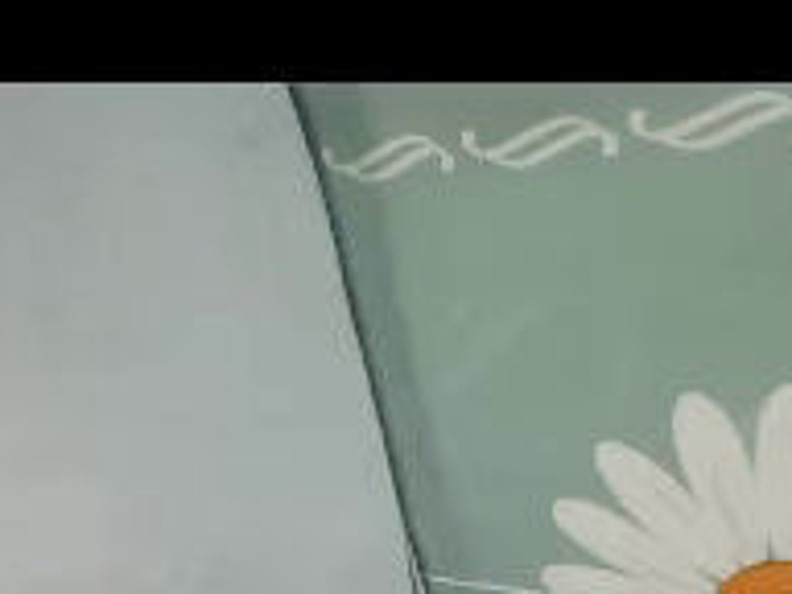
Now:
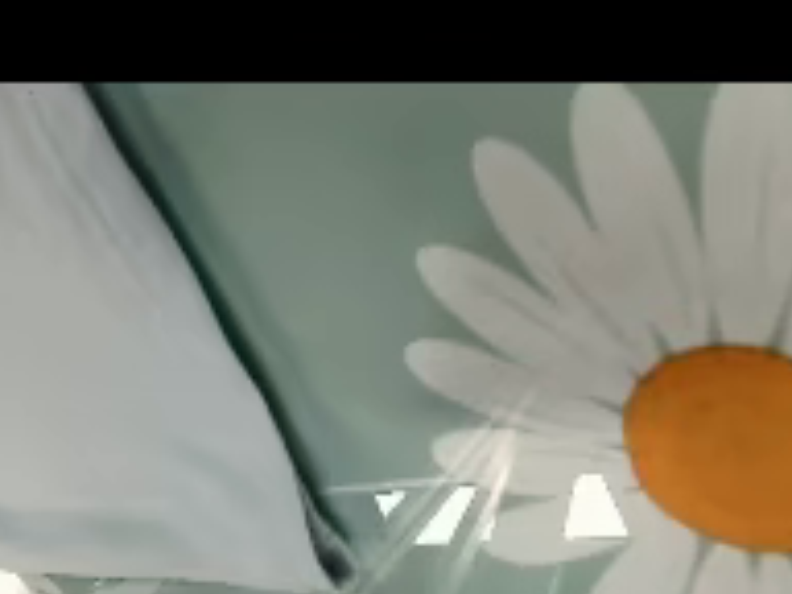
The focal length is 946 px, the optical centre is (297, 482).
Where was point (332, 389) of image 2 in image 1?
[474, 510]
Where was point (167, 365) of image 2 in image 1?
[315, 452]
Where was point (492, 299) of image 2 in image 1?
[649, 489]
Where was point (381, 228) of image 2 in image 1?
[578, 419]
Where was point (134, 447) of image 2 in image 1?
[238, 502]
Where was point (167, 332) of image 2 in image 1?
[330, 429]
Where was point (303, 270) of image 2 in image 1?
[492, 424]
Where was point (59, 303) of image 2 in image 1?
[222, 377]
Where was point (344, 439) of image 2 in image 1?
[467, 546]
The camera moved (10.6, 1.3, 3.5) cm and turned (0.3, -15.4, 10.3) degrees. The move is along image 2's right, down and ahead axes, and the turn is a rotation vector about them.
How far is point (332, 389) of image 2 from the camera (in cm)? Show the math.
Same point in image 1: (474, 510)
Lens distortion: small
Corrected for the turn = (474, 510) rotated by (-0.3, 15.4, -10.3) degrees = (760, 458)
Disparity in x = 760 − 332 = 428 px
Pixels from centre = 760 − 297 = 463 px
Depth = (focal length × move right − pixels from centre × move ahead) / disparity = (946 × 10.6 − 463 × 3.5) / 428 = (10027.6 − 1620.5) / 428 = 8407.1 / 428 = 19.6 cm
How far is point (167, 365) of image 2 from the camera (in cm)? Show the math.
Same point in image 1: (315, 452)
Lens distortion: small
Corrected for the turn = (315, 452) rotated by (-0.3, 15.4, -10.3) degrees = (570, 429)
Disparity in x = 570 − 167 = 403 px
Pixels from centre = 570 − 297 = 273 px
Depth = (focal length × move right − pixels from centre × move ahead) / disparity = (946 × 10.6 − 273 × 3.5) / 403 = (10027.6 − 955.5) / 403 = 9072.1 / 403 = 22.5 cm
